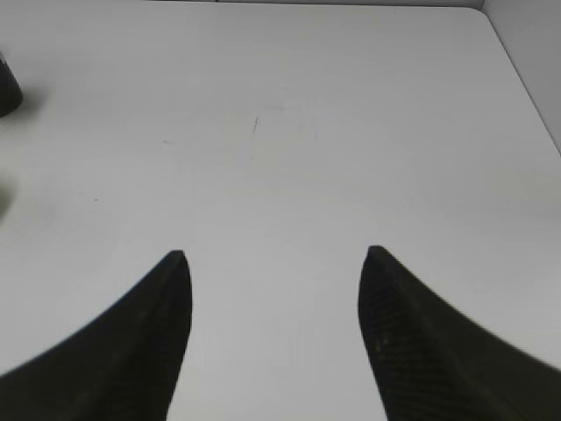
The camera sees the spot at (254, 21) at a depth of 23.2 in.
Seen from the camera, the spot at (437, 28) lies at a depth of 22.8 in.
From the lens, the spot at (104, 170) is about 16.7 in away.
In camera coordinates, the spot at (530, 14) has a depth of 19.8 in.
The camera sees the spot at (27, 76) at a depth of 20.2 in.
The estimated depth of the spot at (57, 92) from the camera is 19.5 in.
